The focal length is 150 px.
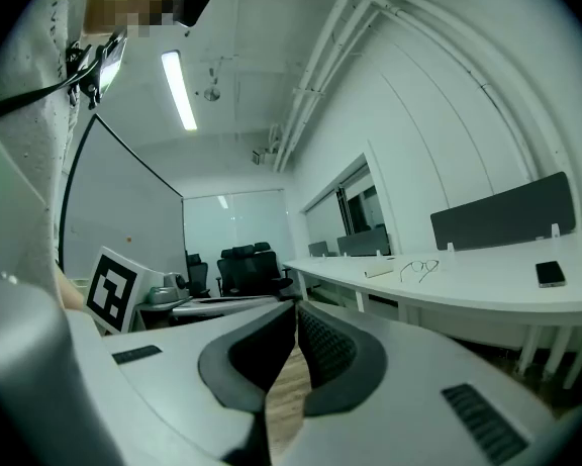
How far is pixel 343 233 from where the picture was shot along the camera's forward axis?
7.351 ft

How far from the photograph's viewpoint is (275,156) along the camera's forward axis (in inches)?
125.04

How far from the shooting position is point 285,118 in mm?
2197

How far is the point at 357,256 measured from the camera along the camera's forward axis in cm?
163.9

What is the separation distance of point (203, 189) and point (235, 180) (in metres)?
0.722

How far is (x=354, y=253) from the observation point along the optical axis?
167.8 cm

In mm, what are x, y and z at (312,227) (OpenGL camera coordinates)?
(461, 105, -3224)

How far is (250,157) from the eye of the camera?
329.8cm

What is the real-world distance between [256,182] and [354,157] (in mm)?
2314

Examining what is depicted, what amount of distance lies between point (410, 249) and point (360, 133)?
4.078 feet

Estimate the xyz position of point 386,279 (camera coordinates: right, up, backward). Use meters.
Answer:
(0.452, -0.226, -0.645)

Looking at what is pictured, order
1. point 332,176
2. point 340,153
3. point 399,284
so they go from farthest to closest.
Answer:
1. point 332,176
2. point 340,153
3. point 399,284

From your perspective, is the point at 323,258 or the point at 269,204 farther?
the point at 269,204

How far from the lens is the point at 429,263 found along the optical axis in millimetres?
639

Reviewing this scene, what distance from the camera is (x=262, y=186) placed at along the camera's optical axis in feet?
10.793

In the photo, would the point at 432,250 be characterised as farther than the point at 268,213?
No

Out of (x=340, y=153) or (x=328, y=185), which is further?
(x=328, y=185)

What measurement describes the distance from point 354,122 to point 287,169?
2269 mm

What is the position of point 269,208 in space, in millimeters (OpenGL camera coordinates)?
(-470, 521, -3258)

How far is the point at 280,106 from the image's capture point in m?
2.451

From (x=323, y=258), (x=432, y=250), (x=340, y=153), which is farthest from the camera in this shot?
(x=323, y=258)

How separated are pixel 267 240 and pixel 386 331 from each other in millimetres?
3140

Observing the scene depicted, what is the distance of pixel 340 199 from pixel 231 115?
268.8 cm
